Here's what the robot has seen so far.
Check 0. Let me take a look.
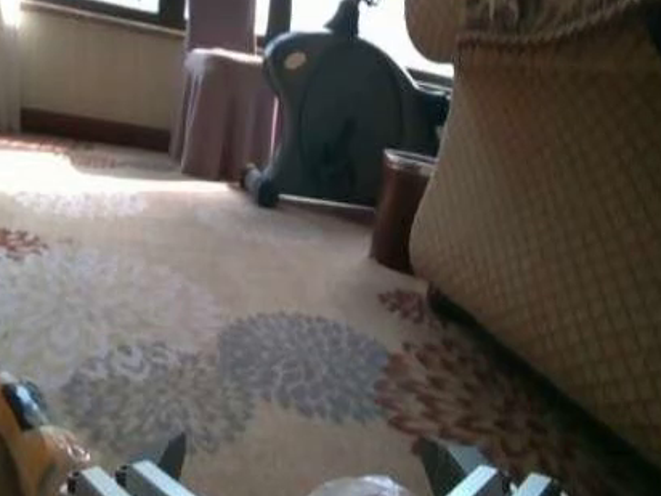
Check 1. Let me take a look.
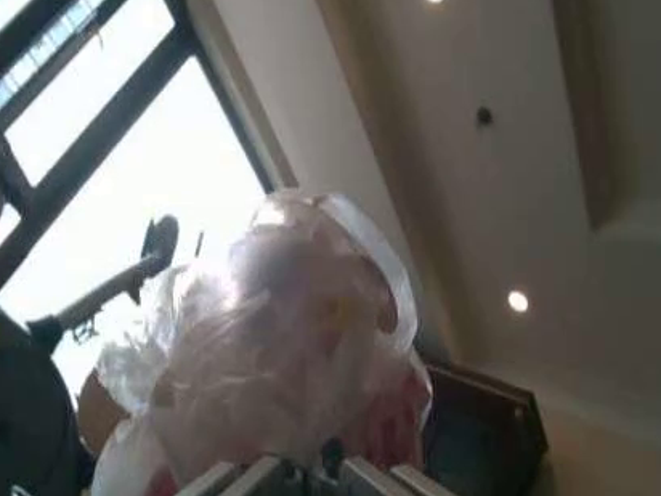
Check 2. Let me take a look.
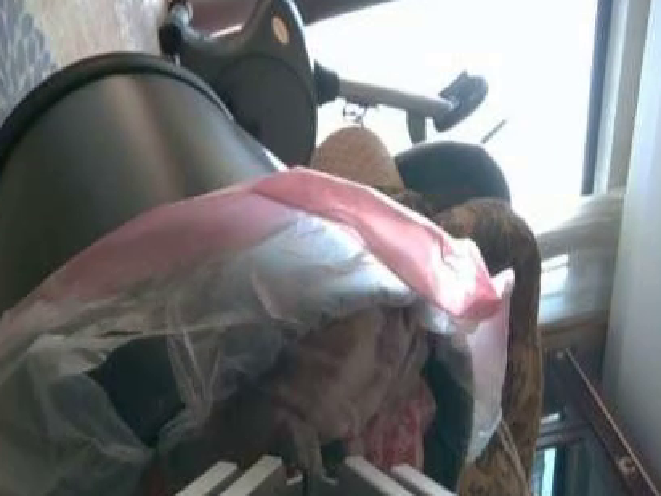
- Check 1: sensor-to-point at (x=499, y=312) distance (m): 3.38
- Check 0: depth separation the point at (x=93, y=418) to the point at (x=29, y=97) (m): 1.80
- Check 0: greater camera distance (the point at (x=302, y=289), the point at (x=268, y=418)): point at (x=302, y=289)
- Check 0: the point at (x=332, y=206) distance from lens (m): 2.23
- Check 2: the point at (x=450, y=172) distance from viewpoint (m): 1.24
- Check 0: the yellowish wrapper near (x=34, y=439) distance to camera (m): 0.52
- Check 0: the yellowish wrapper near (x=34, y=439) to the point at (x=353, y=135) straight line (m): 1.82
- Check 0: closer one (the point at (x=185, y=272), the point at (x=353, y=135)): point at (x=185, y=272)
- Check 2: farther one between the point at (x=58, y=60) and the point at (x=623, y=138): point at (x=623, y=138)
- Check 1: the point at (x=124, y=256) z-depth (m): 3.11
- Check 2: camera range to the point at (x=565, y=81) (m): 3.33
